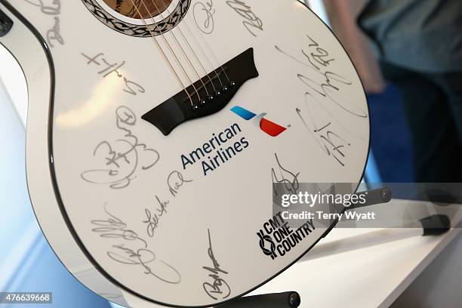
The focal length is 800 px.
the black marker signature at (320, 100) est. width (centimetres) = 8.0
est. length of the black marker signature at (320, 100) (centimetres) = 17.5
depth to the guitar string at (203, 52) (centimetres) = 97.8
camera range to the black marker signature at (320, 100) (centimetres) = 103.7
